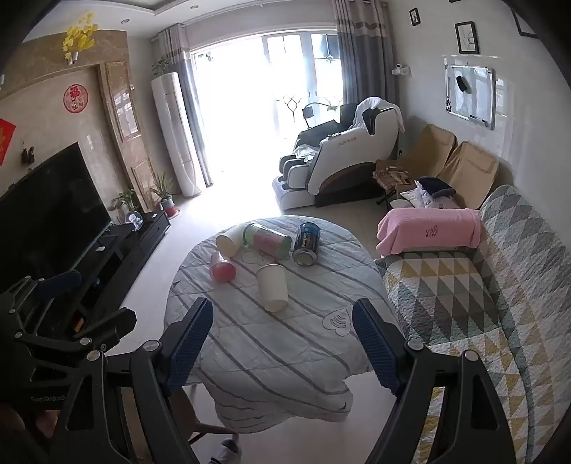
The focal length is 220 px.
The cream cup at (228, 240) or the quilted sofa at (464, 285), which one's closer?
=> cream cup
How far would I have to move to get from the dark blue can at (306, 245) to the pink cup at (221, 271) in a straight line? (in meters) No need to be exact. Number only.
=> 0.22
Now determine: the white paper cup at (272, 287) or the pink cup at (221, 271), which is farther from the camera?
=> pink cup
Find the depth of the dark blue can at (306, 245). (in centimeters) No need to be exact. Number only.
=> 55
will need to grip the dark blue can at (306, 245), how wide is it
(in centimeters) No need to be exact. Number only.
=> 6
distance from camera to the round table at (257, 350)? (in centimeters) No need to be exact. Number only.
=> 40
